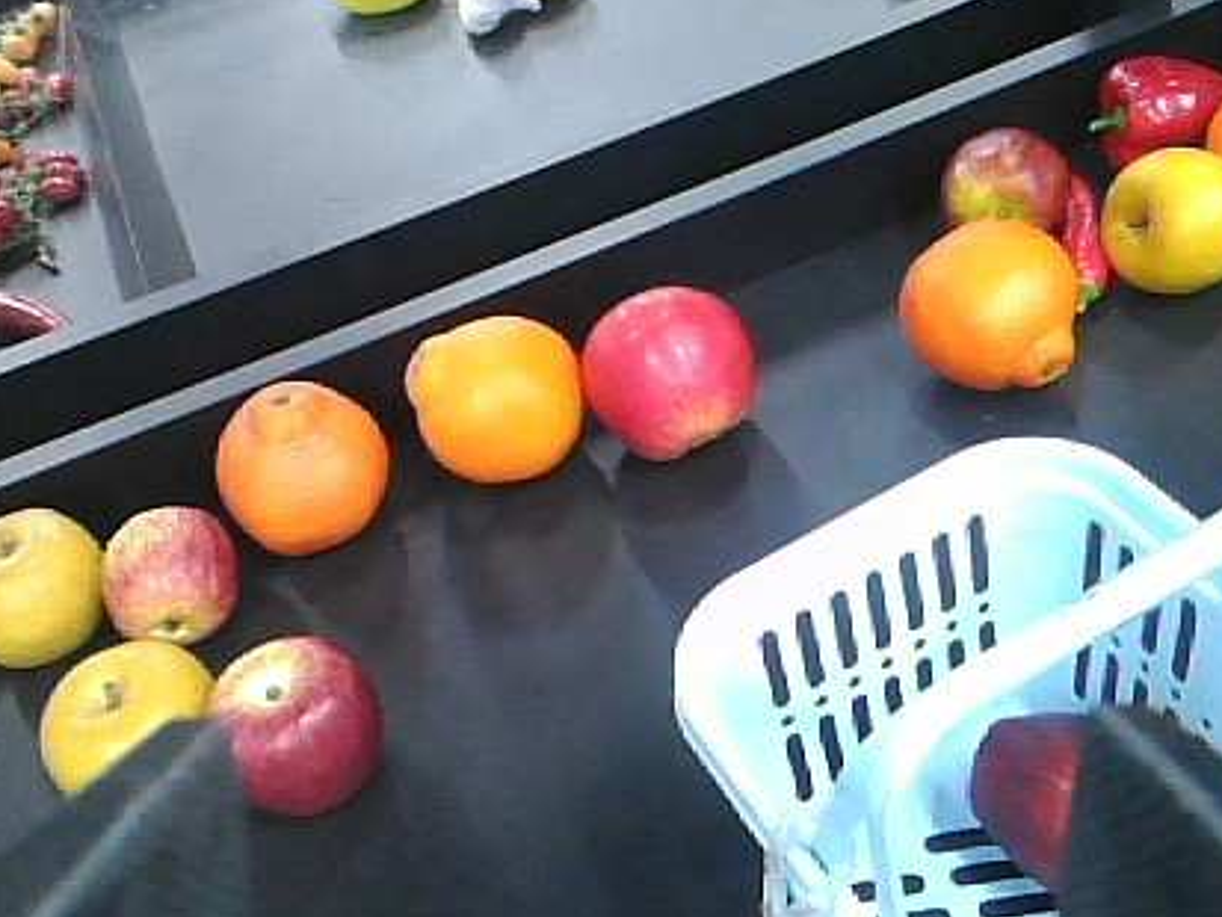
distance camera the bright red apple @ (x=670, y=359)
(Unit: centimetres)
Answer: 76 centimetres.
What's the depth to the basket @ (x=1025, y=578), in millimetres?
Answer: The basket @ (x=1025, y=578) sits about 602 millimetres away.
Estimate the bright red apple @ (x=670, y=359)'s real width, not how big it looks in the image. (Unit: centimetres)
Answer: About 9 centimetres, judging by the image.
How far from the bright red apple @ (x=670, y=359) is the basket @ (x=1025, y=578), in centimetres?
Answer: Around 23 centimetres.
